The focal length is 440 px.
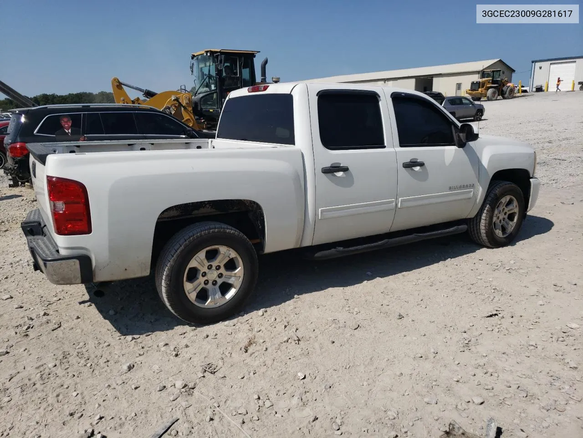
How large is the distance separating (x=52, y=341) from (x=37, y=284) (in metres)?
1.28

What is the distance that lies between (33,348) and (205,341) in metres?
1.28

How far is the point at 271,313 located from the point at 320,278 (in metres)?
0.94

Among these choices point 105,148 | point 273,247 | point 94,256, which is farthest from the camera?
point 105,148

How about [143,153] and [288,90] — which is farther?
[288,90]

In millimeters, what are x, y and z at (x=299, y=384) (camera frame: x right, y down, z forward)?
(52, 1083, 2895)

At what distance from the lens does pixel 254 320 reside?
376cm

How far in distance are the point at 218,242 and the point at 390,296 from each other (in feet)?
5.70

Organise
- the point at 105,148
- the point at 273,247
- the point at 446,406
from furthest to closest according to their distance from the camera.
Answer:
the point at 105,148 > the point at 273,247 > the point at 446,406

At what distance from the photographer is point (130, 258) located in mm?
3291

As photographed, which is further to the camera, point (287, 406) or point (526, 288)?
point (526, 288)

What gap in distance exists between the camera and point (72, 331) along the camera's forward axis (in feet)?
11.7

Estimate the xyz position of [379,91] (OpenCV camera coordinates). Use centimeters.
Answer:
(89, -128, 445)

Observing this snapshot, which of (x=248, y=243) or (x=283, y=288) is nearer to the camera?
(x=248, y=243)

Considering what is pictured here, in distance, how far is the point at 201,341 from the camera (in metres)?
3.44

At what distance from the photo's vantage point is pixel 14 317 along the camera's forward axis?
12.4 ft

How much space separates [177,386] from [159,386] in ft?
0.40

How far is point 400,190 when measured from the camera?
4410 millimetres

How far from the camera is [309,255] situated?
4.19 metres

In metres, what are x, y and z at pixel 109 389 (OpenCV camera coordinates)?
(-1.18, 1.10, 2.86)

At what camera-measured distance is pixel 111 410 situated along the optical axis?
2658mm

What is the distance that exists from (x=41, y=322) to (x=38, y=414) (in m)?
1.27

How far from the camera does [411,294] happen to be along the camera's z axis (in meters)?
4.21
